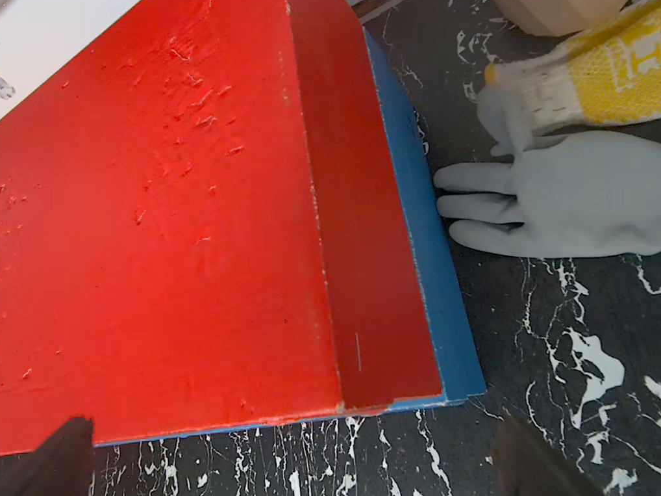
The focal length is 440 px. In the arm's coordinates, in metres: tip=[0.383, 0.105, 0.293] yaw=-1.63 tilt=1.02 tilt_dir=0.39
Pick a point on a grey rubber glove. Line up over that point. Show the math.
Grey rubber glove: at (597, 193)
Where the gripper would land: (532, 408)
Error right in the picture ≈ 0.069 m
Error up in the picture ≈ 0.126 m
Picture right, in the arm's axes = (cos(yaw), sin(yaw)) = (cos(-1.63), sin(-1.63)) = (-0.059, -0.998)
Picture up, in the arm's axes = (-sin(yaw), cos(yaw)) = (0.998, -0.059)
Move = error right * picture right + error up * picture up = 0.069 * (-0.059, -0.998) + 0.126 * (0.998, -0.059) = (0.122, -0.076) m
New position = tip + move = (0.383, 0.105) + (0.122, -0.076) = (0.505, 0.029) m
Length of the move = sqrt(0.122^2 + (-0.076)^2) = 0.144 m
Lined up already (within 0.02 m)? 0.144 >= 0.02, so no
